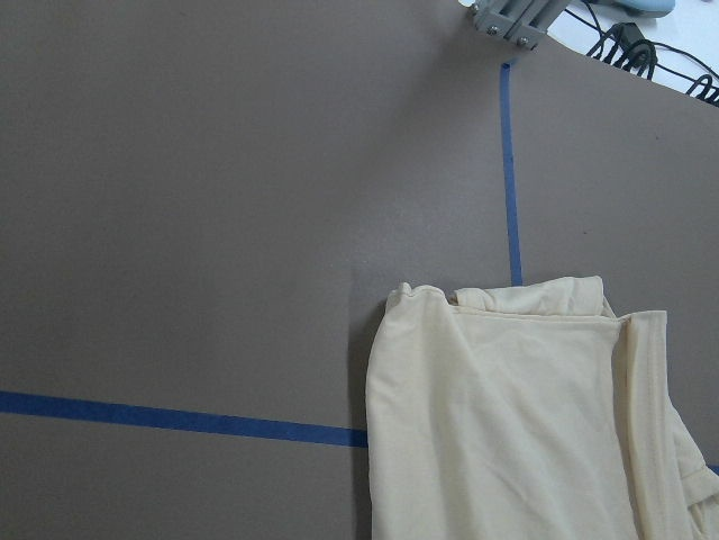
<question>In three-dimensional space, how far apart are point 403,116 and point 490,464?
(a) 69 centimetres (b) 27 centimetres (c) 17 centimetres (d) 43 centimetres</question>
<answer>(b) 27 centimetres</answer>
<question>Distance of point 379,322 from camera < 60 centimetres?
(a) Yes (b) No</question>
<answer>(a) Yes</answer>
<question>Answer this for the image: point 655,273 closer to the camera than point 677,435?
(a) Yes (b) No</question>
<answer>(b) No</answer>
<question>I want to know how far point 490,464 is from the camera.
(a) 34 centimetres (b) 17 centimetres</question>
<answer>(a) 34 centimetres</answer>
<question>I'd like the distance from the camera to point 583,127.
(a) 50 centimetres (b) 32 centimetres (c) 21 centimetres</question>
<answer>(a) 50 centimetres</answer>
<question>how far away is point 403,116 from the camera in this shot
(a) 25 centimetres (b) 42 centimetres</question>
<answer>(b) 42 centimetres</answer>
<question>Guess how far point 451,417 is from the lens.
(a) 24 centimetres (b) 33 centimetres</question>
<answer>(b) 33 centimetres</answer>
